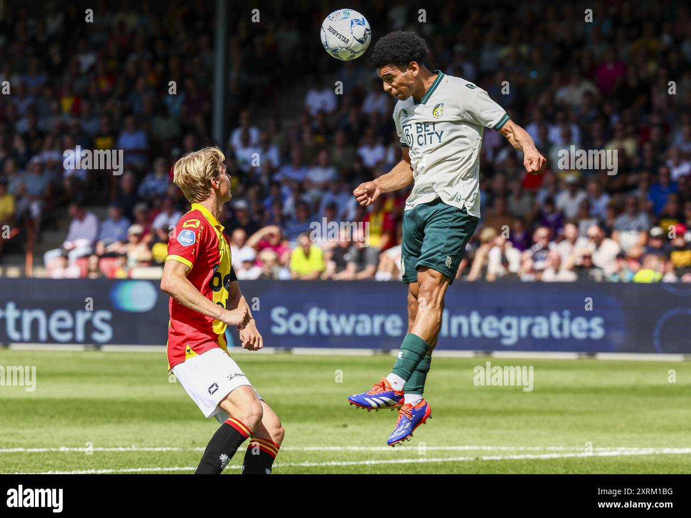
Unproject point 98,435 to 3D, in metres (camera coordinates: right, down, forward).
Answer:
(-2.42, 1.73, 11.35)

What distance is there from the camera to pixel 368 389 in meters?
14.7

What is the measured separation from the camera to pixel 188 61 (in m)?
27.3

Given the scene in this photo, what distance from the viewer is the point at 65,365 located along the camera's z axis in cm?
1764

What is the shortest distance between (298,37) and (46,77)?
6.21 m

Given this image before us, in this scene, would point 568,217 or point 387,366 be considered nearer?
point 387,366

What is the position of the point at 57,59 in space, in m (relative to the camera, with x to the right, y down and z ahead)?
(-7.02, -4.89, 28.29)

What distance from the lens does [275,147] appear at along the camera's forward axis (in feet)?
78.9

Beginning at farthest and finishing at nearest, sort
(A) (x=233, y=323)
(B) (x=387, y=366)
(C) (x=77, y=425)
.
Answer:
(B) (x=387, y=366), (C) (x=77, y=425), (A) (x=233, y=323)

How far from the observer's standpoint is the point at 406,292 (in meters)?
18.9

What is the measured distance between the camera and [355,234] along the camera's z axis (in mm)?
20610

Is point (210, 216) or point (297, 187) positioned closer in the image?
point (210, 216)

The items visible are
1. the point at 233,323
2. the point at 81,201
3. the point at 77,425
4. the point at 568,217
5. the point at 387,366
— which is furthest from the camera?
the point at 81,201

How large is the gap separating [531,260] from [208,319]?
521 inches

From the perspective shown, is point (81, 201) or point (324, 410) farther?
point (81, 201)

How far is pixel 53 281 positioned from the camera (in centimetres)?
1965

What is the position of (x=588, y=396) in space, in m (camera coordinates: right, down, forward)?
(3.08, 1.74, 14.73)

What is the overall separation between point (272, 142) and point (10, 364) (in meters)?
9.05

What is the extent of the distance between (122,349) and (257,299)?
2560mm

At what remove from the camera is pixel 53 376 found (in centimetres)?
1634

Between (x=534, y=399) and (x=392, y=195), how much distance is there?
746cm

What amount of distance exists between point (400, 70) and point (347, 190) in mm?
14139

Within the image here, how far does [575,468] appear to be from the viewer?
31.7 feet
